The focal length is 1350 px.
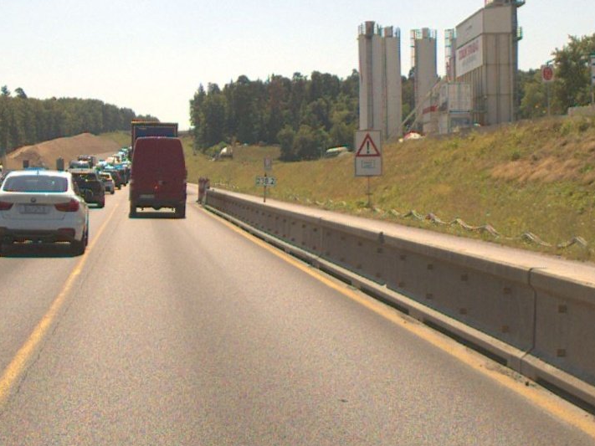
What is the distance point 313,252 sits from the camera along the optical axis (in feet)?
77.4

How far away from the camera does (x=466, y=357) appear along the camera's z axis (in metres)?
11.6

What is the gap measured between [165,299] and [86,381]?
6784 mm

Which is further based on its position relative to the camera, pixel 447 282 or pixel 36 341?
pixel 447 282

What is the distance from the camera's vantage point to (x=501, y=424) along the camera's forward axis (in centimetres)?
851

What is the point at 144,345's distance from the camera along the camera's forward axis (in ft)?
39.4

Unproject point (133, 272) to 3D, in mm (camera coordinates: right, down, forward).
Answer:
(-2519, 719, 20647)

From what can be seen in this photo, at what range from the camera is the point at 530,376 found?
1056 centimetres

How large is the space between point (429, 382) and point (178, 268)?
12168 mm

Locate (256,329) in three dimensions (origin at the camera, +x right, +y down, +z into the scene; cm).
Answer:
(-41, 101, 1360)

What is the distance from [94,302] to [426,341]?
4780 millimetres

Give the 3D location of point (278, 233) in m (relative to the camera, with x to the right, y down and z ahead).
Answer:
(-0.43, 0.23, 29.24)

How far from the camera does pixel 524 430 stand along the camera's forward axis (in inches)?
328

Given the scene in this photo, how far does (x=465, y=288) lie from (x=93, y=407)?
17.1 feet

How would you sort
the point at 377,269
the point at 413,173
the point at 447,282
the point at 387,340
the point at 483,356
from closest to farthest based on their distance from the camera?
1. the point at 483,356
2. the point at 387,340
3. the point at 447,282
4. the point at 377,269
5. the point at 413,173

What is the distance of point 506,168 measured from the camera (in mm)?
54790

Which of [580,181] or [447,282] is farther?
[580,181]

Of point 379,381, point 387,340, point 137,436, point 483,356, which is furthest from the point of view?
point 387,340

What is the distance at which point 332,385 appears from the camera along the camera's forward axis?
992cm

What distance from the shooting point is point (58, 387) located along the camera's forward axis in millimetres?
9508

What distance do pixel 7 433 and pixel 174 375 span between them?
2459mm

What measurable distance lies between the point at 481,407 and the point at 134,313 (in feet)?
21.4

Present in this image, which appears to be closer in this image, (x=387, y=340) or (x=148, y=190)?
(x=387, y=340)
